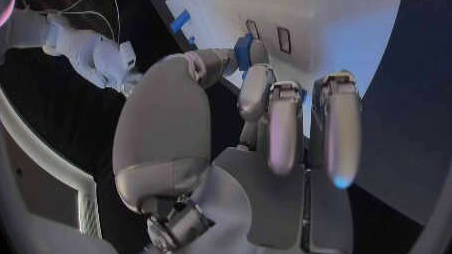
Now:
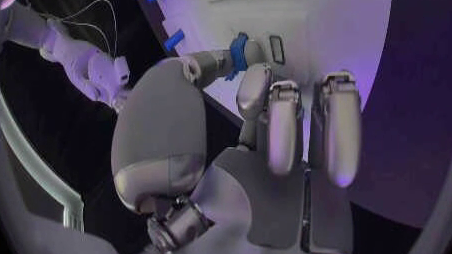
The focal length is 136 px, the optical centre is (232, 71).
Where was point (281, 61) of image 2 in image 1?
[287, 51]
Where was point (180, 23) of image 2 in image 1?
[186, 5]
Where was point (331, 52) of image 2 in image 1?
[335, 49]
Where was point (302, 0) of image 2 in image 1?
out of view
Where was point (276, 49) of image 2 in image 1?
[283, 39]
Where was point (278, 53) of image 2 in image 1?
[285, 43]
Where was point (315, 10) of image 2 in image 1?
[323, 10]
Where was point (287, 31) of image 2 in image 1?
[295, 25]
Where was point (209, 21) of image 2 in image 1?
[216, 5]
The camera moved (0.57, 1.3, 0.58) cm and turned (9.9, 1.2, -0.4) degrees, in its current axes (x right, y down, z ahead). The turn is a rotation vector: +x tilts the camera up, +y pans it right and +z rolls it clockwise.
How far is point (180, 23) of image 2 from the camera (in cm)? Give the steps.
In image 1: (186, 5)
Lens distortion: too large to triangulate
Estimated depth ~ 23.8 cm
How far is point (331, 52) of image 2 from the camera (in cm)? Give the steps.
In image 1: (335, 49)
Lens distortion: too large to triangulate
Estimated depth ~ 8.1 cm
